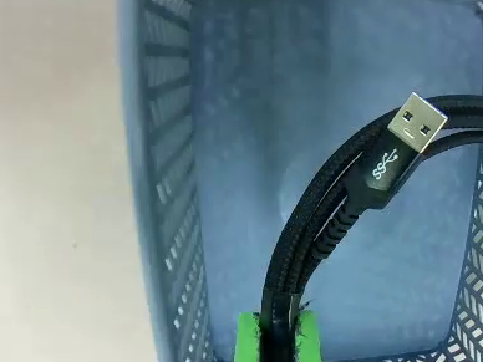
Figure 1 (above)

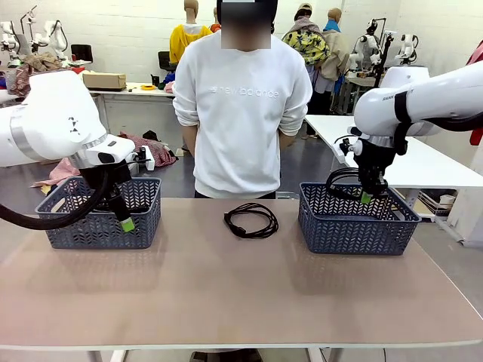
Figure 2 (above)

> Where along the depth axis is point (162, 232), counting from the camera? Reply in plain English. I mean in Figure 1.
From the look of it, point (162, 232) is 0.196 m from the camera.
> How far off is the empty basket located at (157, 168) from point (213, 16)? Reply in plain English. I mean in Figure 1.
distance from point (213, 16) to the empty basket located at (157, 168) is roughly 0.127 m
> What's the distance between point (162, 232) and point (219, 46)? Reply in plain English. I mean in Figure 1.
Taking depth into account, point (162, 232) and point (219, 46) are 0.135 m apart.
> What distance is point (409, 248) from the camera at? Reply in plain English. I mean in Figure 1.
The distance from the camera to point (409, 248) comes out to 0.318 m.
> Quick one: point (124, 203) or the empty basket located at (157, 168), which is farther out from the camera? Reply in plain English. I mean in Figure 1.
Checking the empty basket located at (157, 168) against point (124, 203), the farther from the camera turns out to be point (124, 203).
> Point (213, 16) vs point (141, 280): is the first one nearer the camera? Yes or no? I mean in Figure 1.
Yes
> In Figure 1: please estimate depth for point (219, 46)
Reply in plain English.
The distance from the camera to point (219, 46) is 0.275 m.
